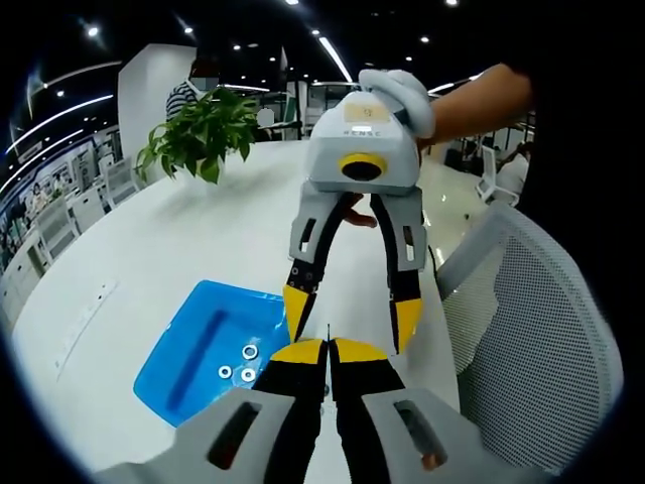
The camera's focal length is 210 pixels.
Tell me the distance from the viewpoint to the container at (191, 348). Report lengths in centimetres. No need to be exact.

roughly 19 centimetres

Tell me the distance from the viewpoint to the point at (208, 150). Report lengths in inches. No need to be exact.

roughly 18 inches

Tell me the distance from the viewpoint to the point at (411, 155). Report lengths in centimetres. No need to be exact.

roughly 11 centimetres

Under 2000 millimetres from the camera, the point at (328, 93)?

nope

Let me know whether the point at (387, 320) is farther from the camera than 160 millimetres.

yep

